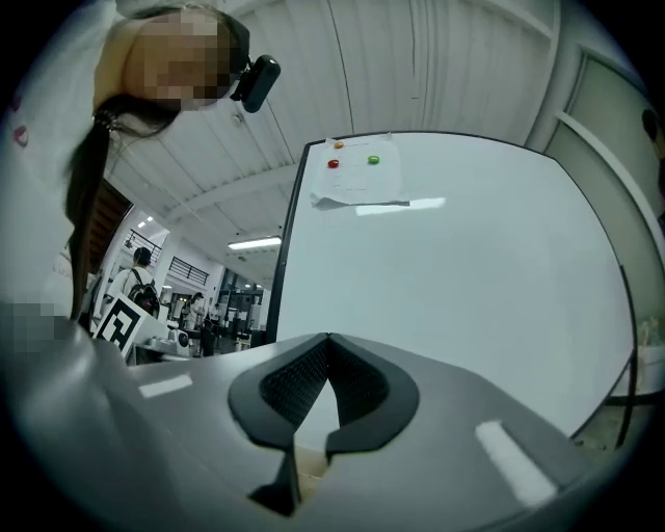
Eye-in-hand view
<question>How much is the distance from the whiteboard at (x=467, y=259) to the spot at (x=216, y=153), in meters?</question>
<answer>2.027</answer>
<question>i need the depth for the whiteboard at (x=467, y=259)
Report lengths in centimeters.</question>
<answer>20.1</answer>
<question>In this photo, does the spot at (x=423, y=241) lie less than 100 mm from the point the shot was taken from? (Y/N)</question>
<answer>N</answer>
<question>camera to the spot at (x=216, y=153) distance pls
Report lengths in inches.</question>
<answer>46.3</answer>
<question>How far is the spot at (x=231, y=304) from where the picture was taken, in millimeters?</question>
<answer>3054</answer>
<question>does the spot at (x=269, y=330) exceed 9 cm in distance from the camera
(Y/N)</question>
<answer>Y</answer>
